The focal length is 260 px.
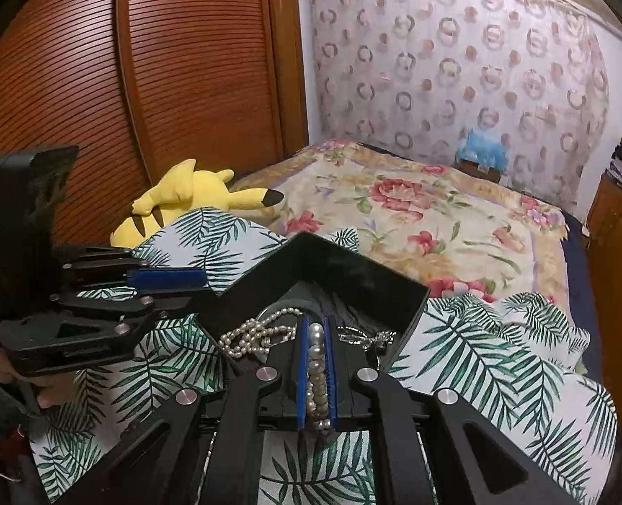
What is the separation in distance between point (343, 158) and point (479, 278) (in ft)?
2.91

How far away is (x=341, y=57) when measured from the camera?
161.7 cm

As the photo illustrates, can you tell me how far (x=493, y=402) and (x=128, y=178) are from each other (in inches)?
42.77

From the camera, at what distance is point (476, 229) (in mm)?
768

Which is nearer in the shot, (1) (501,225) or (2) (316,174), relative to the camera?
(1) (501,225)

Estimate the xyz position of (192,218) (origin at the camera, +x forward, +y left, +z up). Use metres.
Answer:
(0.395, 0.196, 0.057)

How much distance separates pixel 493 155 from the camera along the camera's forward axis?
133.8cm

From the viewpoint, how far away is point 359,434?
149mm

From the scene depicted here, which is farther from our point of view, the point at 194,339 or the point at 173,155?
the point at 173,155

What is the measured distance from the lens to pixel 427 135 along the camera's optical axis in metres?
1.64

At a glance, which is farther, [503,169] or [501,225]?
[503,169]

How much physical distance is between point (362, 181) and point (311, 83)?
1.46 m

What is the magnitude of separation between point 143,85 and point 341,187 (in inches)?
34.58

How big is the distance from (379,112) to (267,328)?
2010mm

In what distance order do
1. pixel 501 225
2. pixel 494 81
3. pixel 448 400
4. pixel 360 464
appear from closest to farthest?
pixel 448 400 < pixel 360 464 < pixel 501 225 < pixel 494 81

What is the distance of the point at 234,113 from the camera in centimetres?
98.9

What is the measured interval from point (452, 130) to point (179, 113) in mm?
1708

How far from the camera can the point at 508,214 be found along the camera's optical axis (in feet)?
2.70

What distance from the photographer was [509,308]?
1.404 feet

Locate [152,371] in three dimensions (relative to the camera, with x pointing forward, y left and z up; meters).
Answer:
(0.196, 0.155, -0.113)

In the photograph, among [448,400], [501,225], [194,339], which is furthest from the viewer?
[501,225]

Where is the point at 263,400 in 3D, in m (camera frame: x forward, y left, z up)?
(0.068, 0.015, -0.045)

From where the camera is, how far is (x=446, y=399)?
2.32 inches
